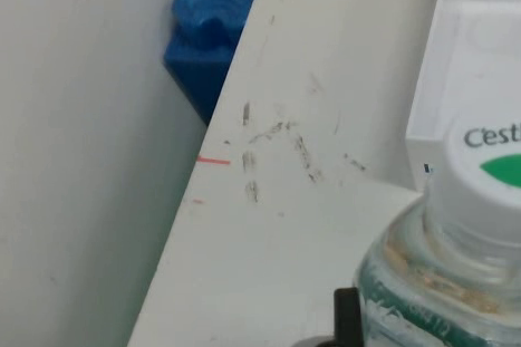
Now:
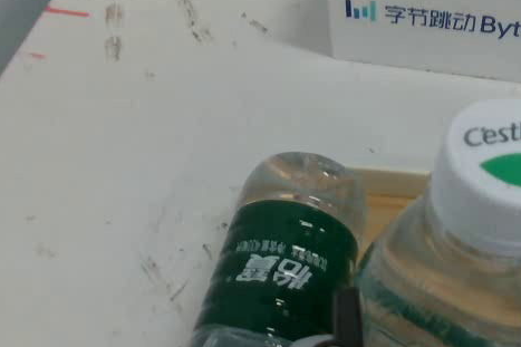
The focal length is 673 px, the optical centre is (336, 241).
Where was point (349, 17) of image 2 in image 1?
[427, 172]
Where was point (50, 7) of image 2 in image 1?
[200, 156]
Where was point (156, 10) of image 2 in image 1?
[279, 155]
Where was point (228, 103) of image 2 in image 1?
[340, 236]
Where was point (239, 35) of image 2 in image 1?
[343, 174]
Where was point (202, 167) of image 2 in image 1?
[326, 292]
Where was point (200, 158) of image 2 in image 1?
[324, 285]
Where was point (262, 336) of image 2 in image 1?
out of view
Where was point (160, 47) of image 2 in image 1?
[285, 189]
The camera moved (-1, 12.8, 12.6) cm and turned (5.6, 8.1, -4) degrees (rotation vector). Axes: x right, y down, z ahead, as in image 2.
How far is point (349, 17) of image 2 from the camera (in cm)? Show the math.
Same point in image 1: (427, 172)
Lens distortion: small
Without the rotation = (427, 172) rotated by (-5.6, -8.1, 4) degrees = (333, 242)
Shift in y = 242 - 17 = 225 px
Pixels from centre = 242 - 241 = 1 px
Depth = (focal length * move down - pixels from centre * move ahead) / shift = (673 * 12.8 - 1 * 12.6) / 225 = (8614.4 - 12.6) / 225 = 8601.8 / 225 = 38.2 cm
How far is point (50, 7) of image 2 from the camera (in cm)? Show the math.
Same point in image 1: (200, 156)
Lens distortion: small
Without the rotation = (200, 156) rotated by (-5.6, -8.1, 4) degrees = (103, 207)
Shift in y = 207 - 7 = 200 px
Pixels from centre = 207 - 241 = -34 px
Depth = (focal length * move down - pixels from centre * move ahead) / shift = (673 * 12.8 - (-34) * 12.6) / 200 = (8614.4 - (-428.4)) / 200 = 9042.8 / 200 = 45.2 cm
